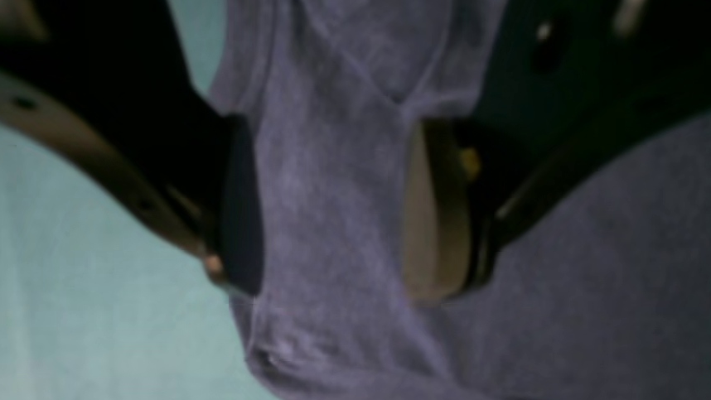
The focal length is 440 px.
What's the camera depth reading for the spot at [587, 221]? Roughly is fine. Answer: Looks like 0.26 meters.
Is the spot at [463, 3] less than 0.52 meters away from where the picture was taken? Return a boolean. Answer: True
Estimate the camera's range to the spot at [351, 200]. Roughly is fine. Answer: 0.26 meters or so.
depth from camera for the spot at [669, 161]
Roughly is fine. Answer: The depth is 0.25 meters.
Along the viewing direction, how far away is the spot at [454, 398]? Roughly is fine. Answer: Somewhere near 0.30 meters.
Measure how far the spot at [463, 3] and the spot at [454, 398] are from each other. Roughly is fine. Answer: About 0.25 meters apart.
